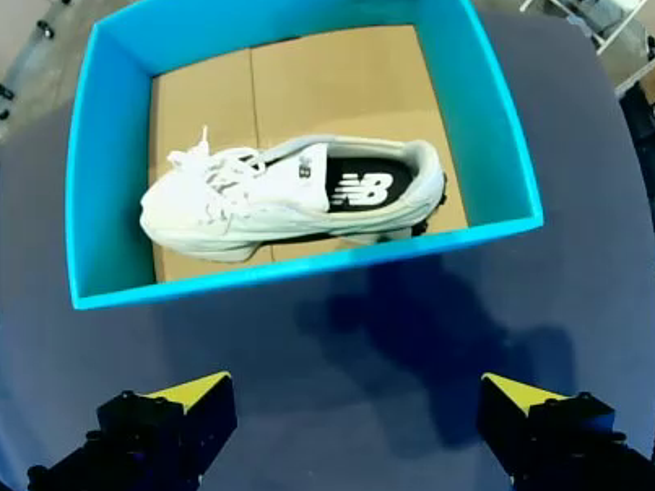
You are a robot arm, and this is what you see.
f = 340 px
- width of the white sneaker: 8.0 centimeters
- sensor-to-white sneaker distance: 24.4 centimeters
